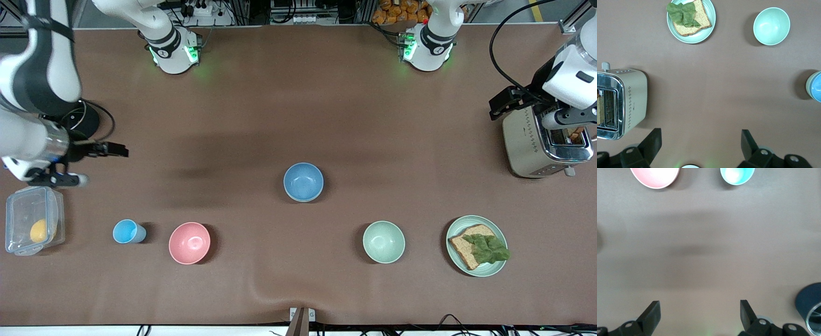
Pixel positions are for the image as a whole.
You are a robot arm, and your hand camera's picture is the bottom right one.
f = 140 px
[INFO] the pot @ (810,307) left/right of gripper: right
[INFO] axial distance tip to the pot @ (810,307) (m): 0.249
